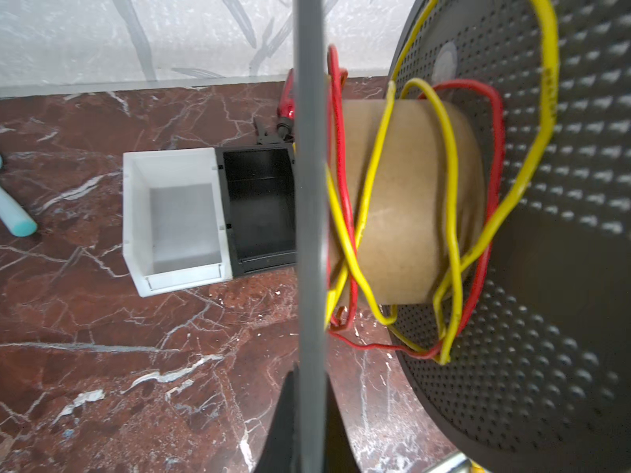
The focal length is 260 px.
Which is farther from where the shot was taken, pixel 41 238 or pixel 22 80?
pixel 22 80

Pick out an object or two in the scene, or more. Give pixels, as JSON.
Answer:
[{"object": "thin yellow cable", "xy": [452, 185]}, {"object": "red wire", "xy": [495, 164]}]

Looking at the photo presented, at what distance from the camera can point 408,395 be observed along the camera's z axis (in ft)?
1.374

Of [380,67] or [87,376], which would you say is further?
[380,67]

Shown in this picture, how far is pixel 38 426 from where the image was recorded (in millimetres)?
306

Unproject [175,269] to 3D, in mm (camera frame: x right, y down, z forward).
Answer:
(-212, 46, 398)

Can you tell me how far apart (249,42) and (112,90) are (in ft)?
0.889

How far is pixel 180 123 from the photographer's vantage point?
487mm

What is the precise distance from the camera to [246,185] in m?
0.472

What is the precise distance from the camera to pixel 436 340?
0.102 m

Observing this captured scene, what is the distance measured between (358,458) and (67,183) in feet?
1.907

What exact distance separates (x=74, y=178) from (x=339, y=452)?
0.537m

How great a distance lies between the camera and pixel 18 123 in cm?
41.8

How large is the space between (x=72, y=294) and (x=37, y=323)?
0.154ft

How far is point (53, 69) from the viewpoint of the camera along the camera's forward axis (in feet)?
1.479

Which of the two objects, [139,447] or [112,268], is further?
[112,268]

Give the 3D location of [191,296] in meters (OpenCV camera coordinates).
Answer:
(-0.185, 0.083, 0.392)

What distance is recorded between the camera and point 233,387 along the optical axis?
367 mm
